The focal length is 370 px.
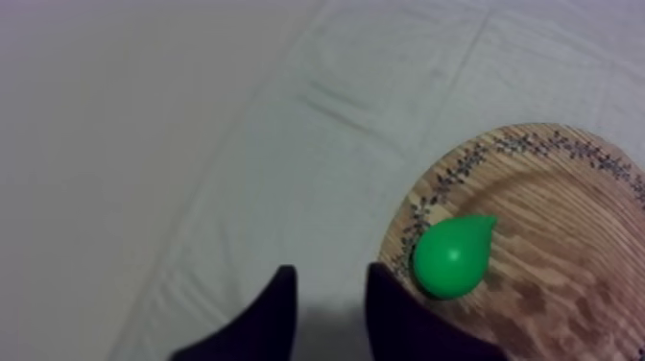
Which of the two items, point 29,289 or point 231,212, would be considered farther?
point 231,212

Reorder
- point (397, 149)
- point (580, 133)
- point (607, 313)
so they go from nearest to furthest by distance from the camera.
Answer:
point (607, 313), point (580, 133), point (397, 149)

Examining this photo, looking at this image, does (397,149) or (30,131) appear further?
(397,149)

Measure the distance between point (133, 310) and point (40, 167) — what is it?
24.2 centimetres

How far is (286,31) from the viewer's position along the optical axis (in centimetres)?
47.2

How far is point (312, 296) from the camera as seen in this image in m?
0.415

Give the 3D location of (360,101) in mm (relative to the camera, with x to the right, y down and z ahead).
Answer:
(49, -106, 467)

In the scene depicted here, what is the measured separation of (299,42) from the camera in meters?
0.486

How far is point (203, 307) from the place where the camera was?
461mm

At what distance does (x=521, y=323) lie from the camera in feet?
1.023

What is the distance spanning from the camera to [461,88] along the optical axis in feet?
1.368

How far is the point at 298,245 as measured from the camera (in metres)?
0.440

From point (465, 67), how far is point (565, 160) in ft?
0.561

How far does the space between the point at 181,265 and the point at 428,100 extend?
387 mm

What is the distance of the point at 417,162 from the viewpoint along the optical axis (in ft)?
1.354

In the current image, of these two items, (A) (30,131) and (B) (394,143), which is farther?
(B) (394,143)

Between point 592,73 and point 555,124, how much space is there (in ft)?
0.306

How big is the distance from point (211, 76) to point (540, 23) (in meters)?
0.425

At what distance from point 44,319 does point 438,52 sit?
0.599 meters

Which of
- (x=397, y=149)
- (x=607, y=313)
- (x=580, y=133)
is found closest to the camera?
(x=607, y=313)

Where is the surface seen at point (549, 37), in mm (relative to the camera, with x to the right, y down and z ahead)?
(287, -184, 378)

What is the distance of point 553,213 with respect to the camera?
32.3 centimetres

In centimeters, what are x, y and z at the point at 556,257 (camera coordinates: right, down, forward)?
(23.4, 7.4, 31.3)
